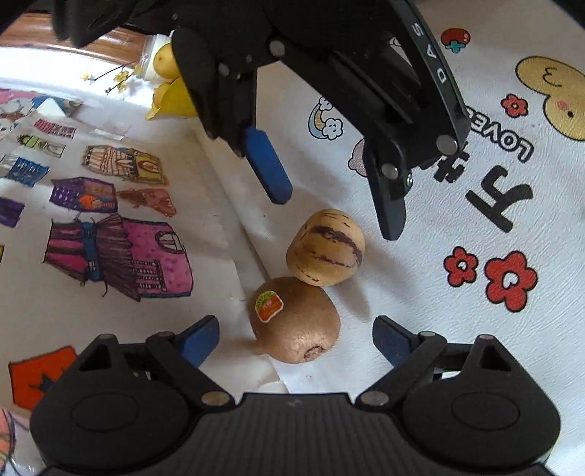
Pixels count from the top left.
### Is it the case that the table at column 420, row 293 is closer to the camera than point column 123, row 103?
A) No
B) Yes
B

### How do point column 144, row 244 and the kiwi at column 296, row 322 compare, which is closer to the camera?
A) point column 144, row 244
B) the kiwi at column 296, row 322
B

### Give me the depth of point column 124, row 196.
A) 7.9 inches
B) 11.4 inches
A

